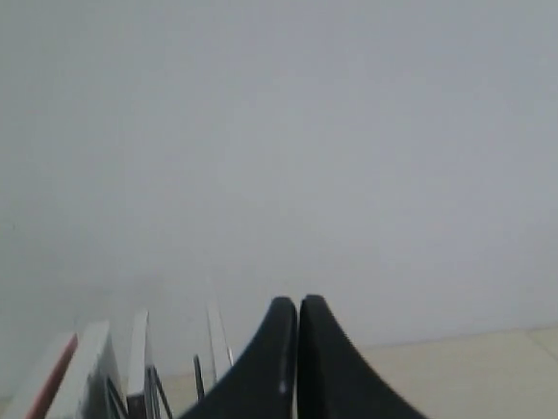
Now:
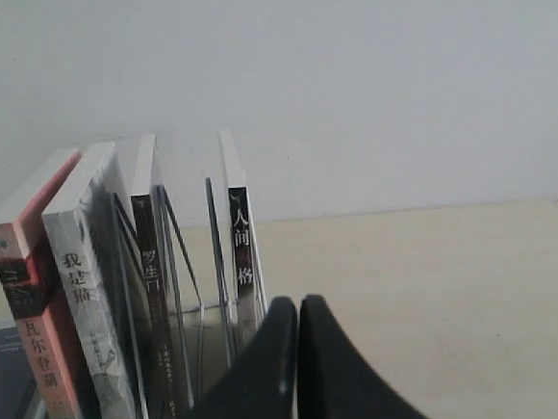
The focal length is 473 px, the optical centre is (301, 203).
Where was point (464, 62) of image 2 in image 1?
[425, 210]
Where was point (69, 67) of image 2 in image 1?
[65, 231]
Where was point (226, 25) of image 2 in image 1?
[211, 188]
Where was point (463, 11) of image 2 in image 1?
[419, 168]
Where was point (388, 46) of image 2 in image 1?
[356, 199]
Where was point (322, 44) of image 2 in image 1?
[298, 200]
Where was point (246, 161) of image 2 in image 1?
[231, 307]
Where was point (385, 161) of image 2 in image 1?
[363, 300]
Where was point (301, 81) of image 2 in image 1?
[281, 232]
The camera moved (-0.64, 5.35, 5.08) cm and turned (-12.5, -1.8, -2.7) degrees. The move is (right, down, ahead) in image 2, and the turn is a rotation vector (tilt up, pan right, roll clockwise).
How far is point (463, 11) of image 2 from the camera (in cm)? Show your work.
Match in image 1: (419, 168)
Lens distortion: small
With the camera's turn undone = (419, 168) rotated by (12.5, 1.8, 2.7) degrees = (444, 66)
Parallax in y = 66 - 11 = 55 px
Pixels from centre = 66 - 203 = -137 px
Depth = (focal length * move down - pixels from centre * move ahead) / parallax = (473 * 5.35 - (-137) * 5.08) / 55 = (2530.55 - (-695.96)) / 55 = 3226.51 / 55 = 58.7 cm
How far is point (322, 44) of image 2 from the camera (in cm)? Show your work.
Match in image 1: (298, 200)
Lens distortion: small
With the camera's turn undone = (298, 200) rotated by (12.5, 1.8, 2.7) degrees = (316, 95)
Parallax in y = 95 - 44 = 51 px
Pixels from centre = 95 - 203 = -108 px
Depth = (focal length * move down - pixels from centre * move ahead) / parallax = (473 * 5.35 - (-108) * 5.08) / 51 = (2530.55 - (-548.64)) / 51 = 3079.19 / 51 = 60.4 cm
